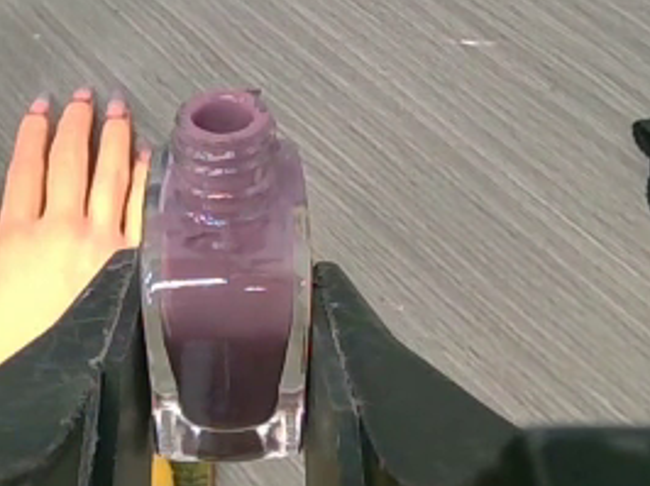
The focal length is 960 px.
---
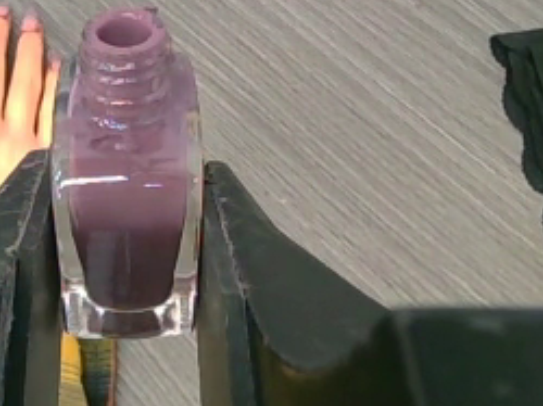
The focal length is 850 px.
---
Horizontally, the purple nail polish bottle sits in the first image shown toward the left.
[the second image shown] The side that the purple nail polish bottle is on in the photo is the left.
